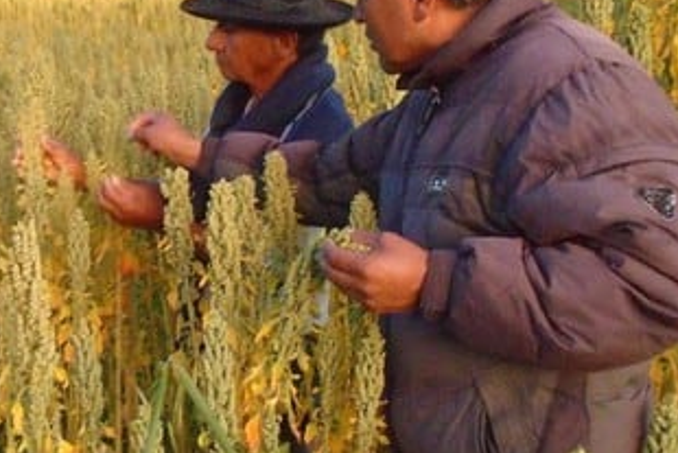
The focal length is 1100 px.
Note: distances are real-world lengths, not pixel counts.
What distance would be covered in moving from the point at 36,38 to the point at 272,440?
906 cm

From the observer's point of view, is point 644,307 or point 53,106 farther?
point 53,106

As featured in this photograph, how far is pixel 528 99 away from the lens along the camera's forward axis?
1.90 meters

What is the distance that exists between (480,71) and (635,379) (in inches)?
24.2

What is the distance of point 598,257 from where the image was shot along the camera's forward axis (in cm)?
175

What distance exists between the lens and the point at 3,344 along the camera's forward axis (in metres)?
1.96

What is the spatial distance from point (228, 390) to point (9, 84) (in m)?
4.37

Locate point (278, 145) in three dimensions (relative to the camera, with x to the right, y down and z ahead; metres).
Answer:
(-0.14, -0.19, 2.61)

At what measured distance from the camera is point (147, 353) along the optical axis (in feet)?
11.2

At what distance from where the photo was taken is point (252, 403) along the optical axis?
2.04 metres

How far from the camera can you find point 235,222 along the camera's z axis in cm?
202

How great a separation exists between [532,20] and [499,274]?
52 centimetres

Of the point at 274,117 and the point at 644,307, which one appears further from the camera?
the point at 274,117

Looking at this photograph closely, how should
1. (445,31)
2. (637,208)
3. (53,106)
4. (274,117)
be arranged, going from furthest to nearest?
1. (53,106)
2. (274,117)
3. (445,31)
4. (637,208)

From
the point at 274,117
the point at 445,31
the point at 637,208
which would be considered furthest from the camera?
the point at 274,117

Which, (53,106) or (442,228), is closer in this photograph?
(442,228)

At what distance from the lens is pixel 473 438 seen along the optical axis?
1957 millimetres

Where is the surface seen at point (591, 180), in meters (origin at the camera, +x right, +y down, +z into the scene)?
(0.39, -0.07, 1.78)

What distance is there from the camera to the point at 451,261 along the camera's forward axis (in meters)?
1.81

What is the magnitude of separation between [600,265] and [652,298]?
96mm

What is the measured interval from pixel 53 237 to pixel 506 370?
1.25m

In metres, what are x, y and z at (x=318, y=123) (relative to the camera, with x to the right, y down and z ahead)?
(-0.05, -0.26, 2.79)

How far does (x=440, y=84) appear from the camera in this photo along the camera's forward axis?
2.07 meters
